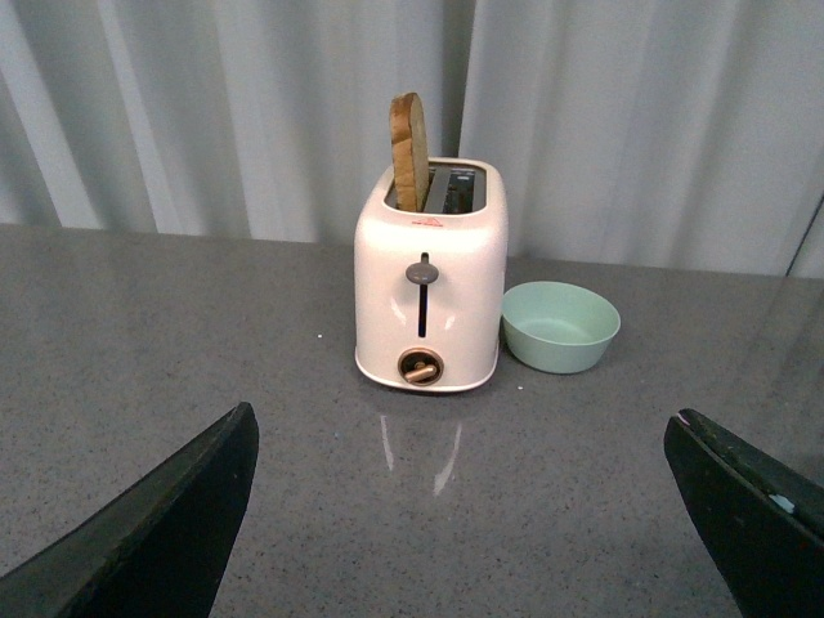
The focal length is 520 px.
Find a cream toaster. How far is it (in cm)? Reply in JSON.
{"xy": [430, 267], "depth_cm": 37.5}
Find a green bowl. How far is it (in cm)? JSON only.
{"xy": [559, 325], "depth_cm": 57.5}
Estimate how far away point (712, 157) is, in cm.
64.6
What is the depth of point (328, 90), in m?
0.657
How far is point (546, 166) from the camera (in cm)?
67.2
